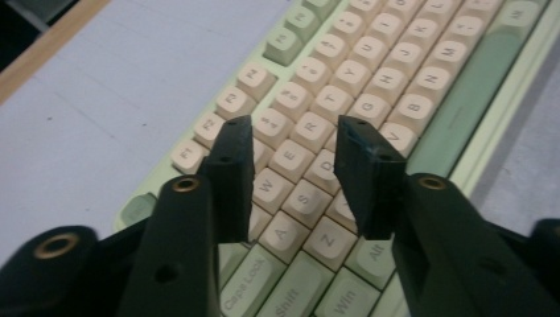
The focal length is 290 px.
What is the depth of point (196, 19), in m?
0.260
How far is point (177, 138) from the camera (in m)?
0.206
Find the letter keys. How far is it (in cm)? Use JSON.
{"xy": [311, 124], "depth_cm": 14.6}
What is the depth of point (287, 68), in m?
0.169
